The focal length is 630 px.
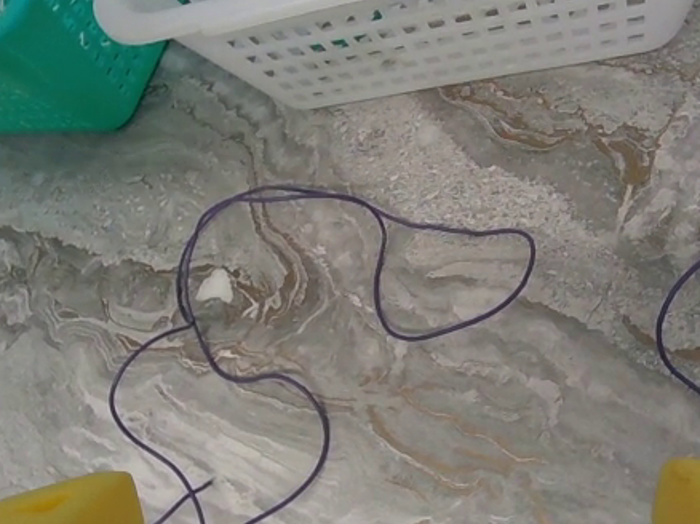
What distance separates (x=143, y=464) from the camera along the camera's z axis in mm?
284

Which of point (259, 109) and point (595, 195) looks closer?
point (595, 195)

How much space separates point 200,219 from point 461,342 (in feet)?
0.527

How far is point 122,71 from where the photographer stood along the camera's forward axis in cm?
37.2

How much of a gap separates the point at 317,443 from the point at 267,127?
176mm

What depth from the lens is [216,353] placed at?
29.4cm

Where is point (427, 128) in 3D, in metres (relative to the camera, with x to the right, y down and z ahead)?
(0.038, -0.064, 0.300)

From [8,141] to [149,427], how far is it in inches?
10.37

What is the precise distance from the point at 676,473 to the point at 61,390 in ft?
1.011

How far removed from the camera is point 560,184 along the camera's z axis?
25.8 cm

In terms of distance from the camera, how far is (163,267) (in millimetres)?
331

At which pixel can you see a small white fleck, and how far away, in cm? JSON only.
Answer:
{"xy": [214, 288], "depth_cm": 31.1}

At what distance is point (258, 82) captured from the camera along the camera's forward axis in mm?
298

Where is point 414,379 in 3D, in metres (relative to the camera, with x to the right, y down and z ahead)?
(0.026, 0.047, 0.249)

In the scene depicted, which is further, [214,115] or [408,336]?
[214,115]

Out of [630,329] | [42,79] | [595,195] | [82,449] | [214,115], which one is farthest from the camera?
[214,115]

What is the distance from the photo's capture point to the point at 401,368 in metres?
0.253

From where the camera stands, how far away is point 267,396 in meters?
0.273
